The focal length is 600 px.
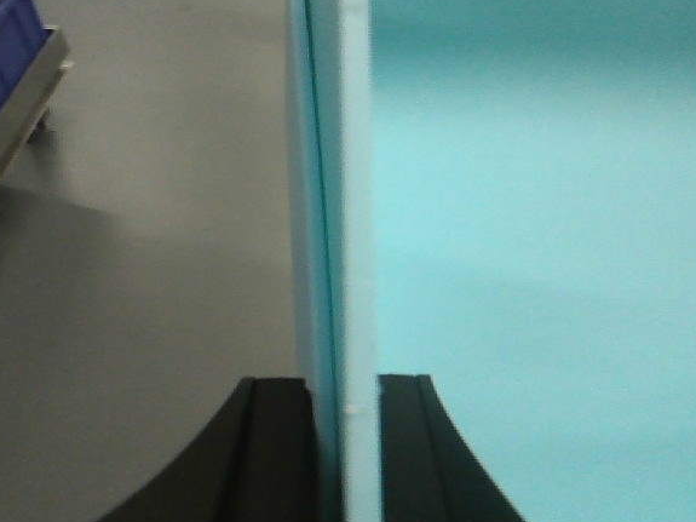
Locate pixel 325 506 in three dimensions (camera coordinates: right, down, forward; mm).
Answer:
(-3, 35, 87)

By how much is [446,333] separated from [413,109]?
0.088m

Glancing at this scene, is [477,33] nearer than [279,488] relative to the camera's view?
No

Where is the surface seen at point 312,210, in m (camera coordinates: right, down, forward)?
(-0.007, -0.010, 0.112)

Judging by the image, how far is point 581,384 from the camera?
0.208 meters

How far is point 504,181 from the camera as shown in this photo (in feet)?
0.703

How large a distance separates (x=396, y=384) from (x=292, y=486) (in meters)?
0.027

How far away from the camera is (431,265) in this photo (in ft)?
0.713

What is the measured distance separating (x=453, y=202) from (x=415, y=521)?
0.512 ft

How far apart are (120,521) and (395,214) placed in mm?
175

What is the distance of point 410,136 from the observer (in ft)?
0.752

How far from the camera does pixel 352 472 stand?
75 mm

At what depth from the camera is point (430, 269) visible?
21.8 centimetres

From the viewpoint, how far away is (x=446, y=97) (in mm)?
225

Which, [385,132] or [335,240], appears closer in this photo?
[335,240]

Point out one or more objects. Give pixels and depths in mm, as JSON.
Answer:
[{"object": "pale blue bins", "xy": [533, 281], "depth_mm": 210}]

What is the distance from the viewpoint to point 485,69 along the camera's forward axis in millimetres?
226
